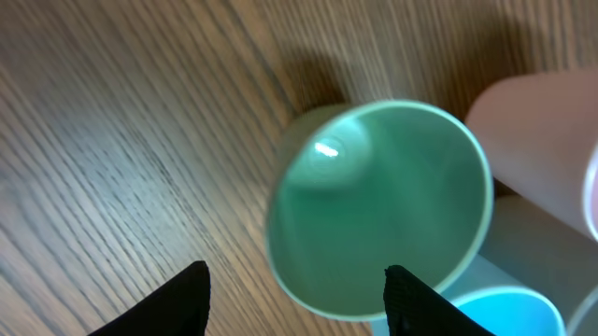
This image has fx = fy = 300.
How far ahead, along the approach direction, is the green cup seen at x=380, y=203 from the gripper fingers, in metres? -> 0.061
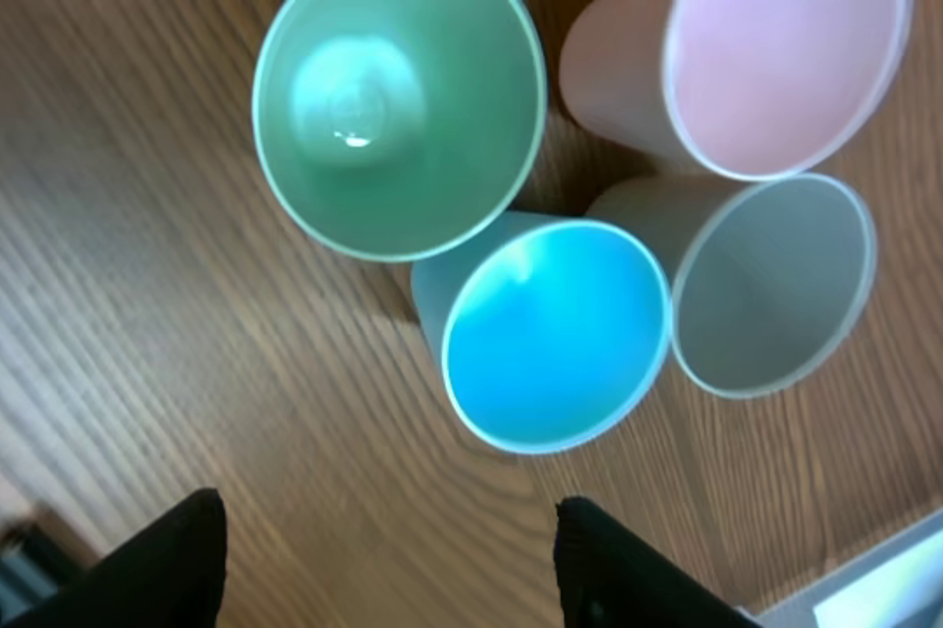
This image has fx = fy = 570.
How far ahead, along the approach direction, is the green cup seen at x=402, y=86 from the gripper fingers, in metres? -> 0.162
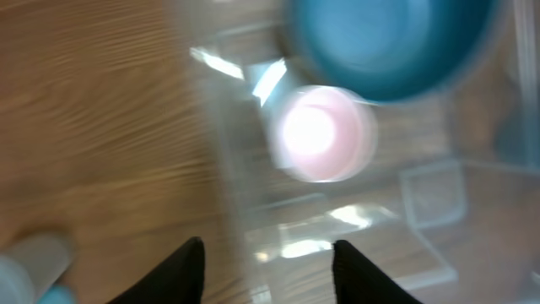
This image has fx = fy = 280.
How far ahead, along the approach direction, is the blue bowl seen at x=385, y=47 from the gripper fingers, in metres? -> 0.241
